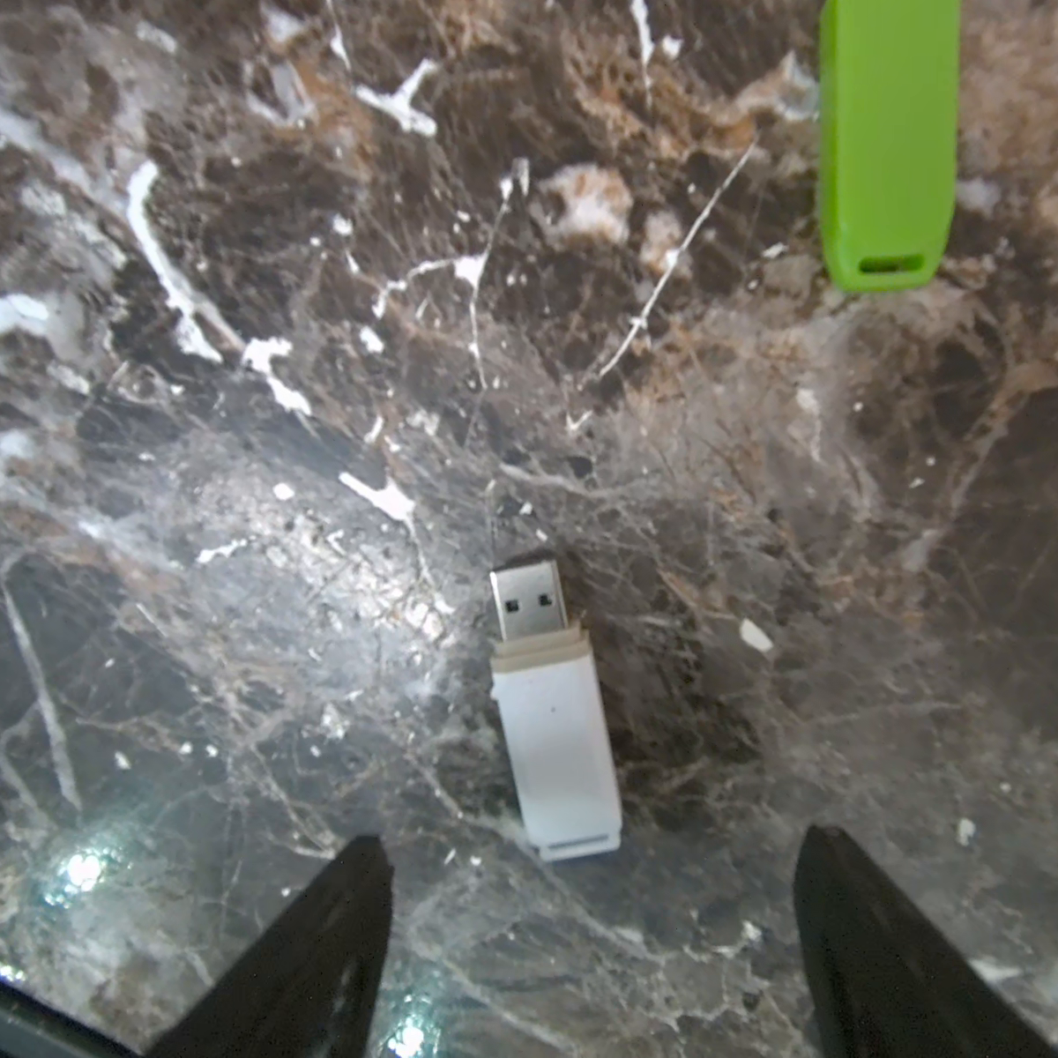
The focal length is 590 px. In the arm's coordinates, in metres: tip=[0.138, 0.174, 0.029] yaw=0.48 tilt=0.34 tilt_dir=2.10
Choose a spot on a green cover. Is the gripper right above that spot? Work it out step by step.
Green cover: pixel (890, 41)
Spot straight below the gripper: (600, 811)
Offset right in the picture ≈ 0.043 m
Offset up in the picture ≈ 0.119 m
Picture right, in the arm's axes = (cos(yaw), sin(yaw)) = (cos(0.48), sin(0.48)) = (0.887, 0.462)
Picture up, in the arm's axes = (-sin(yaw), cos(yaw)) = (-0.462, 0.887)
Move = offset right · picture right + offset up · picture up = 0.043 · (0.887, 0.462) + 0.119 · (-0.462, 0.887) = (-0.017, 0.125) m
Goal = tip + move = (0.138, 0.174) + (-0.017, 0.125) = (0.121, 0.299) m
Length of the move = √((-0.017)² + 0.125²) = 0.126 m
Lined up (within 0.02 m)? 0.126 ≥ 0.02, so no
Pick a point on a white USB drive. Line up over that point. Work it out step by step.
White USB drive: pixel (543, 655)
Spot straight below the gripper: (600, 811)
Offset right in the picture ≈ -0.011 m
Offset up in the picture ≈ 0.027 m
Picture right, in the arm's axes = (cos(yaw), sin(yaw)) = (cos(0.48), sin(0.48)) = (0.887, 0.462)
Picture up, in the arm's axes = (-sin(yaw), cos(yaw)) = (-0.462, 0.887)
Move = offset right · picture right + offset up · picture up = -0.011 · (0.887, 0.462) + 0.027 · (-0.462, 0.887) = (-0.022, 0.019) m
Goal = tip + move = (0.138, 0.174) + (-0.022, 0.019) = (0.116, 0.193) m
Length of the move = √((-0.022)² + 0.019²) = 0.029 m
Lined up already (within 0.02 m)? 0.029 ≥ 0.02, so no
